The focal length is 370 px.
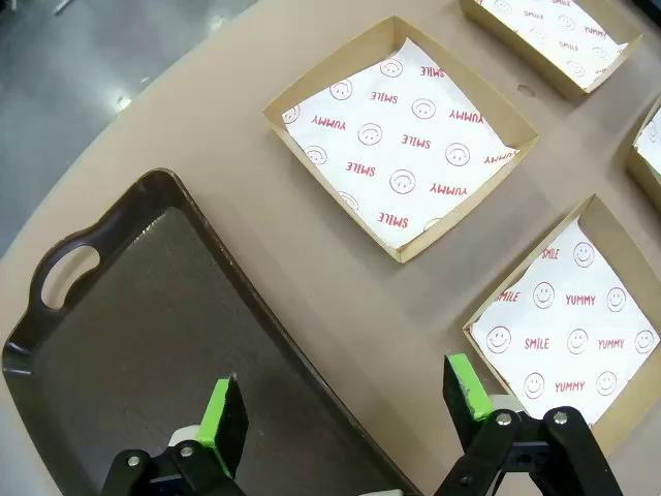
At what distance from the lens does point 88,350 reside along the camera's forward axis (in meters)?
0.27

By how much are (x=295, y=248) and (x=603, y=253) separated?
22.7 cm

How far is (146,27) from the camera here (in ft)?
4.47

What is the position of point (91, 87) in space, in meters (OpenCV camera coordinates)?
(-1.107, -0.769, 1.368)

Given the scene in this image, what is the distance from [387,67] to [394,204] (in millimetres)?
112

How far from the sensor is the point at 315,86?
0.26m

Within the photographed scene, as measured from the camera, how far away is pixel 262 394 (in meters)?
0.24

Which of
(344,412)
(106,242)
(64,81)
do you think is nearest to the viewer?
(344,412)

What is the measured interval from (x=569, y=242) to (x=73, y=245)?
387mm

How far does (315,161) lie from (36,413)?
355 mm

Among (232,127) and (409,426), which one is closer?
(409,426)

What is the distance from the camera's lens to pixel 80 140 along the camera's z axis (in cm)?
133.5

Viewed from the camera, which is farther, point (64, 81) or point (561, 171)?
point (64, 81)

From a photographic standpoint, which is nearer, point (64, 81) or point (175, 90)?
point (175, 90)

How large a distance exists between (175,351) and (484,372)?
0.22 metres

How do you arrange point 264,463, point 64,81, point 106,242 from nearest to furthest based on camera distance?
point 264,463
point 106,242
point 64,81

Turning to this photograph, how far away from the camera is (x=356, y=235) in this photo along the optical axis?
0.829 ft

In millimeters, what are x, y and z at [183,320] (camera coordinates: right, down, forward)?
(-107, 49, 256)

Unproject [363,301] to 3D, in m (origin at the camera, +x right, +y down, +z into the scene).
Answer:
(0.022, 0.032, 0.245)

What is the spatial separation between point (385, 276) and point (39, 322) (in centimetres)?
32.0

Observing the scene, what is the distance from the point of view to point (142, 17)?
138.4 centimetres

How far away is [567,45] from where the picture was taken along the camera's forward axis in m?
0.25

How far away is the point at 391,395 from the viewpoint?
23.2cm
